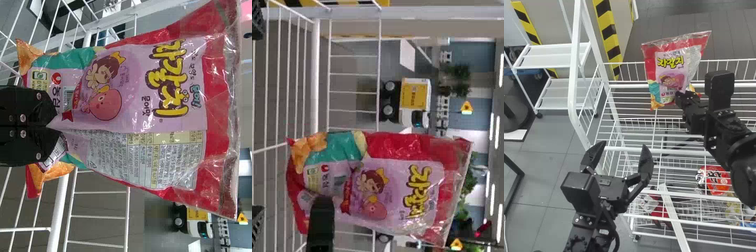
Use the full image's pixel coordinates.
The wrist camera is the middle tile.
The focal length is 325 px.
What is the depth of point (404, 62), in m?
6.450
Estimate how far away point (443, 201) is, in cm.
38.2
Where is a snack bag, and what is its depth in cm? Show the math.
Position in the image: (388, 184)
Opposite edges: (287, 177), (460, 192)
Apparent size = √((460 - 287)² + (192 - 177)²) = 174 px
Physical size ≈ 20.5 cm
Distance from the camera = focal length × physical size / apparent size = 325 × 20.5 / 174 = 38.3 cm
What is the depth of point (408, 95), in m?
4.800
